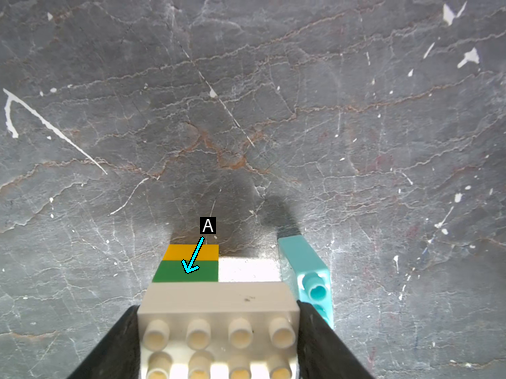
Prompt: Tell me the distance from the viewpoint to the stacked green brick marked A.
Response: 116 mm.

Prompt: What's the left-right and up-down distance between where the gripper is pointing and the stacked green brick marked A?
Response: Left by 17 mm, up by 1 mm.

